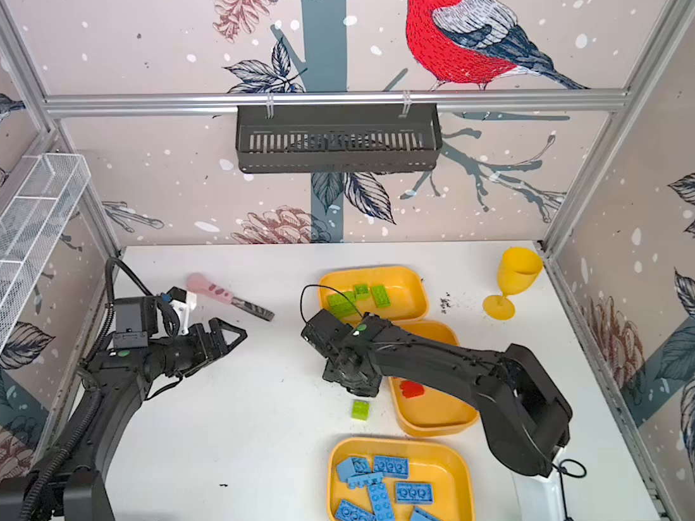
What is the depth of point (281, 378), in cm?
99.4
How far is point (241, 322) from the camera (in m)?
1.095
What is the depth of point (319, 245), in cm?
128.1
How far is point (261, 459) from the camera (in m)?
0.890
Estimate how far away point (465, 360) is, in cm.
56.6
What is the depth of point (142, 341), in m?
0.678
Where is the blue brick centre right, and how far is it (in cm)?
(408, 492), 81.3 cm
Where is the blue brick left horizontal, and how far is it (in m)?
(350, 513), 0.790 m
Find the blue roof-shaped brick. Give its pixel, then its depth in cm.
(348, 467), 83.1 cm
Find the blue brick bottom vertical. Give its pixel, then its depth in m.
(360, 480), 0.823 m
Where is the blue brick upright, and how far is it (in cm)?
(382, 511), 79.9 cm
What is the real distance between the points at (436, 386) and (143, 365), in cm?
39.4
